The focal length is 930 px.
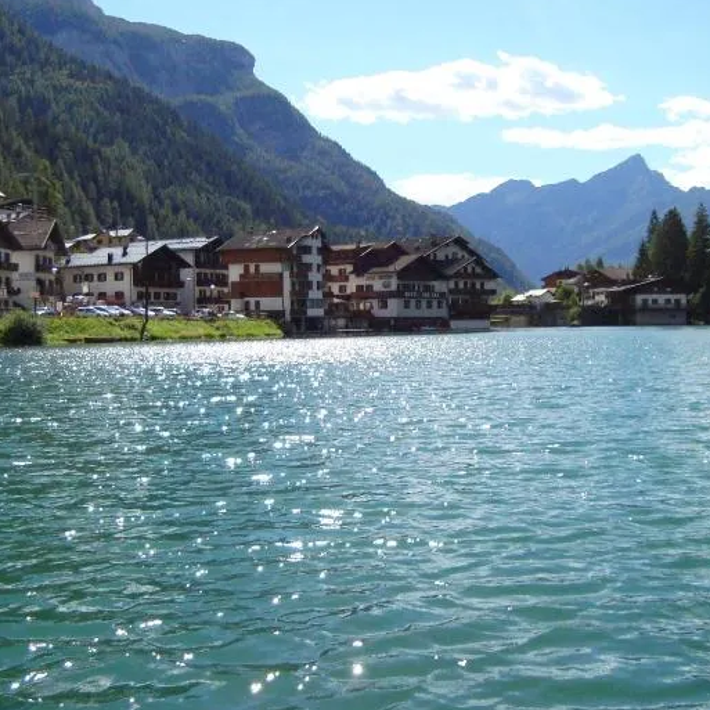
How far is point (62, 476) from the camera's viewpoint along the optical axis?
2327 centimetres

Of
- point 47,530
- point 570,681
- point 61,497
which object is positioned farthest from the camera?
point 61,497

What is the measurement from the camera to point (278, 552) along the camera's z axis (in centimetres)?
1561

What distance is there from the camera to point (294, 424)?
33859 mm

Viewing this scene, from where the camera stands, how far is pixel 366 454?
26040 millimetres

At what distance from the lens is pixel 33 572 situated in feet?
48.3

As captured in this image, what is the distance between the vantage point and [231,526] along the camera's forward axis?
690 inches

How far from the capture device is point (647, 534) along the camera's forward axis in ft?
53.2

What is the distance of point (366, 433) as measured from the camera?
101 ft

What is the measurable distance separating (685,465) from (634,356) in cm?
5336

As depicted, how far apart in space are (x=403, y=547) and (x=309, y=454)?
35.6ft

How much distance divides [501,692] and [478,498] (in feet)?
31.8

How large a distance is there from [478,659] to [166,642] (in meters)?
3.81

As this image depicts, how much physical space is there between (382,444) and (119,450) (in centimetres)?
775

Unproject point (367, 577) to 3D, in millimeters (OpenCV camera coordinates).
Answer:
(188, 3351, 14024)

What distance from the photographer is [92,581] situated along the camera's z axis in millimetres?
14113

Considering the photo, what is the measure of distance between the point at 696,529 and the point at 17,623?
11.4 meters

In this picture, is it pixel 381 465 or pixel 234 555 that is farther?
pixel 381 465

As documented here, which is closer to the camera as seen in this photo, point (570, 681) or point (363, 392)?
point (570, 681)

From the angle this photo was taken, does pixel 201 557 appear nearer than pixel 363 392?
Yes

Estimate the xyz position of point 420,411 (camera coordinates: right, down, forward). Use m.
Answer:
(2.58, 2.26, 36.91)

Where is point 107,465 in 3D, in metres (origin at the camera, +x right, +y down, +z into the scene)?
(-6.61, 2.96, 24.96)

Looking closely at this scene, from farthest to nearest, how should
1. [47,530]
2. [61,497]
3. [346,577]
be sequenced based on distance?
1. [61,497]
2. [47,530]
3. [346,577]
